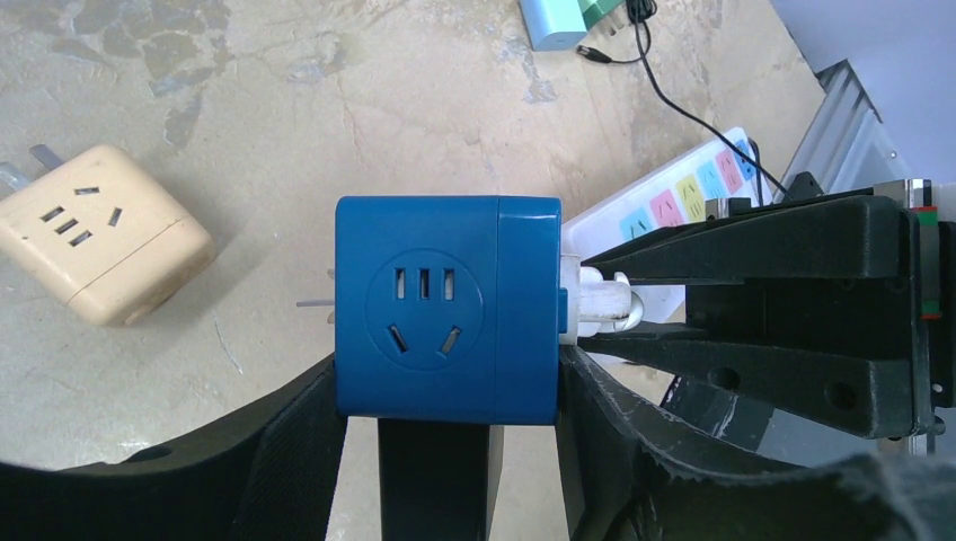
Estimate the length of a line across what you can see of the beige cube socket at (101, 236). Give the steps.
Physical span ≈ 5.7 cm
Edges: (49, 291), (154, 181)
Span in pixels = √((154 − 49)² + (291 − 181)²) = 152 px
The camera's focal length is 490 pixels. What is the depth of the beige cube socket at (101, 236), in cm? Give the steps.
Depth = focal length × physical span / span in pixels = 490 × 5.7 / 152 = 18.4 cm
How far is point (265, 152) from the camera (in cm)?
27.7
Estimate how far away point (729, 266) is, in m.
0.15
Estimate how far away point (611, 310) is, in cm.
16.9
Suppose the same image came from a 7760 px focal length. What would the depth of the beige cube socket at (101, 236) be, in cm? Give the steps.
Depth = focal length × physical span / span in pixels = 7760 × 5.7 / 152 = 291.0 cm
